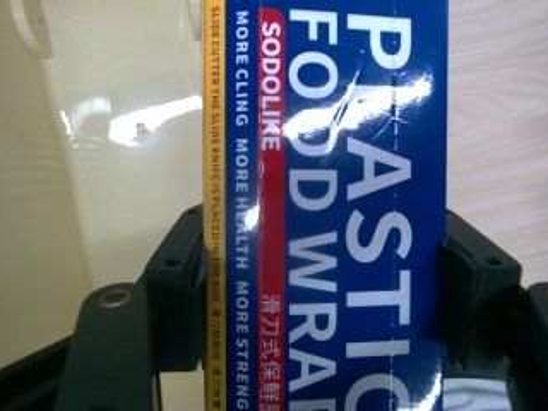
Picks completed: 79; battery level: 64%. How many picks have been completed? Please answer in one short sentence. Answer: A total of 79 picks have been completed.
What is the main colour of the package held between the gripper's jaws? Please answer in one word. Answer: Blue
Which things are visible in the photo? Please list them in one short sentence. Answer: The photo shows a box of plastic food wrap, black gripper jaws, a cream plastic container and a pale wood-grain surface.
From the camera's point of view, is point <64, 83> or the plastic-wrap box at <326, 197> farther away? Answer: point <64, 83>
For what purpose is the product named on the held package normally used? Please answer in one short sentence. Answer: It is normally used to cover or wrap food in order to keep it fresh.
